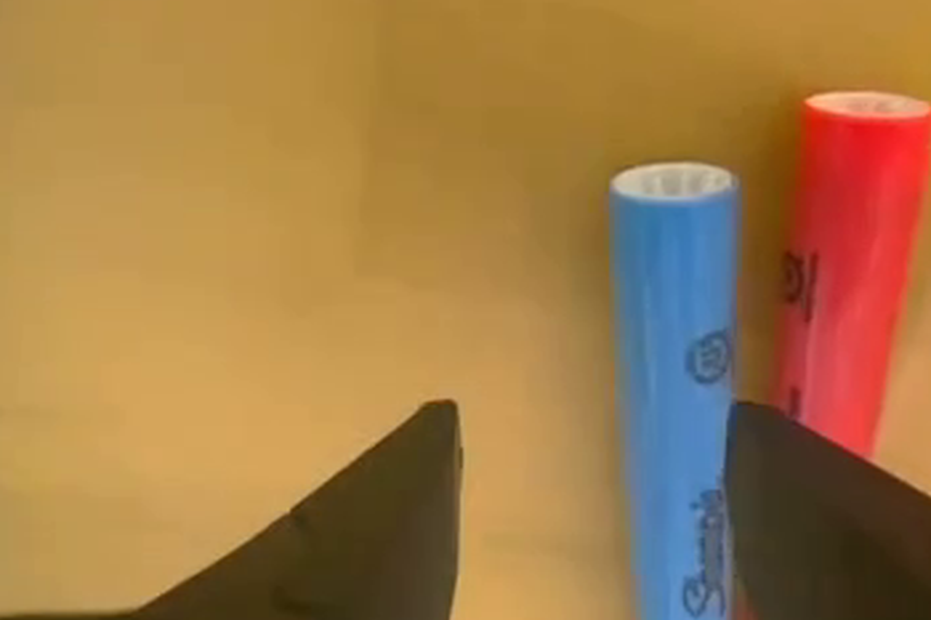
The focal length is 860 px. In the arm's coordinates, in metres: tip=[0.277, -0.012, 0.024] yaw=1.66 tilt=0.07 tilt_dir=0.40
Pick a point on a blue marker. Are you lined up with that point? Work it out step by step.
Blue marker: pixel (674, 198)
Going straight down, the gripper lands at: (574, 314)
Error right in the picture ≈ 0.011 m
Error up in the picture ≈ 0.026 m
Picture right, in the arm's axes = (cos(yaw), sin(yaw)) = (cos(1.66), sin(1.66)) = (-0.089, 0.996)
Picture up, in the arm's axes = (-sin(yaw), cos(yaw)) = (-0.996, -0.089)
Move = error right × picture right + error up × picture up = 0.011 × (-0.089, 0.996) + 0.026 × (-0.996, -0.089) = (-0.027, 0.009) m
Target = tip + move = (0.277, -0.012) + (-0.027, 0.009) = (0.250, -0.003) m
Distance to move = √((-0.027)² + 0.009²) = 0.028 m
Lined up (within 0.02 m)? 0.028 ≥ 0.02, so no
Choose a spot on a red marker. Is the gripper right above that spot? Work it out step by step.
Red marker: pixel (863, 168)
Going straight down, the gripper lands at: (574, 314)
Error right in the picture ≈ 0.037 m
Error up in the picture ≈ 0.030 m
Picture right, in the arm's axes = (cos(yaw), sin(yaw)) = (cos(1.66), sin(1.66)) = (-0.089, 0.996)
Picture up, in the arm's axes = (-sin(yaw), cos(yaw)) = (-0.996, -0.089)
Move = error right × picture right + error up × picture up = 0.037 × (-0.089, 0.996) + 0.030 × (-0.996, -0.089) = (-0.033, 0.034) m
Target = tip + move = (0.277, -0.012) + (-0.033, 0.034) = (0.244, 0.022) m
Distance to move = √((-0.033)² + 0.034²) = 0.047 m
Lined up (within 0.02 m)? 0.047 ≥ 0.02, so no
